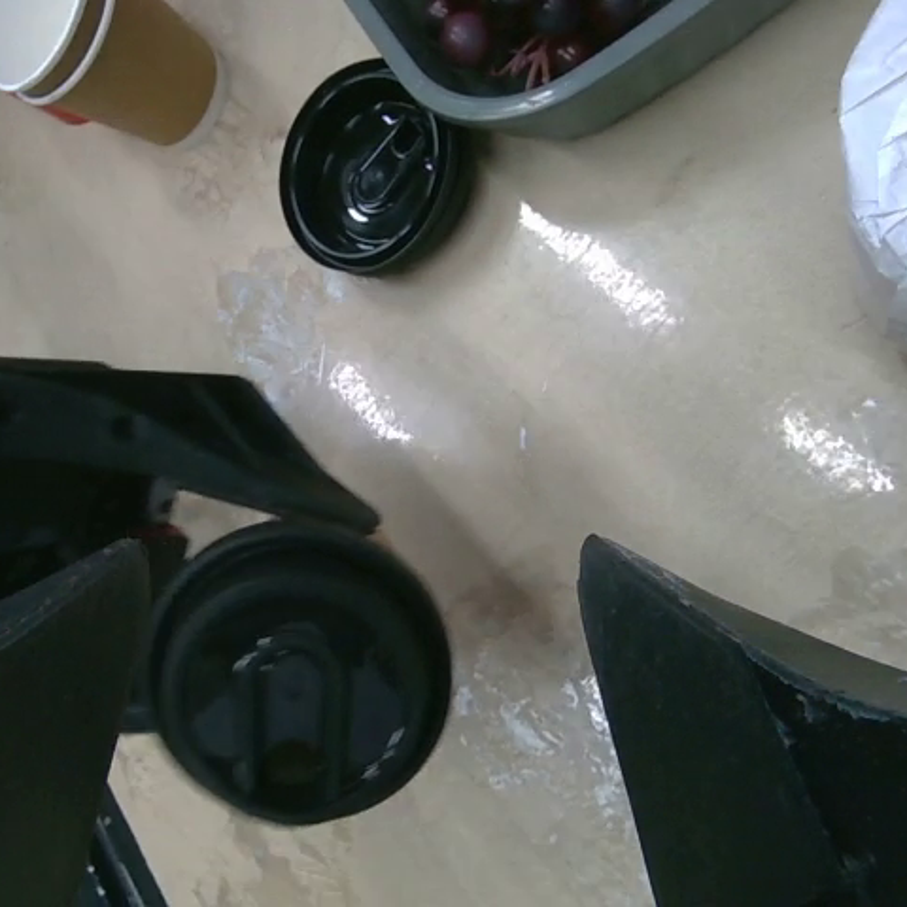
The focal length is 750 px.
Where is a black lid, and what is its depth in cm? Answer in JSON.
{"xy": [301, 666], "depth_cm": 19.7}
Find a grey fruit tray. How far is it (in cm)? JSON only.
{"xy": [683, 36], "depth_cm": 23.8}
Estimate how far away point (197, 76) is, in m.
0.40
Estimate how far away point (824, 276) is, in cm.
25.5
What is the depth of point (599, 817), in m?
0.28
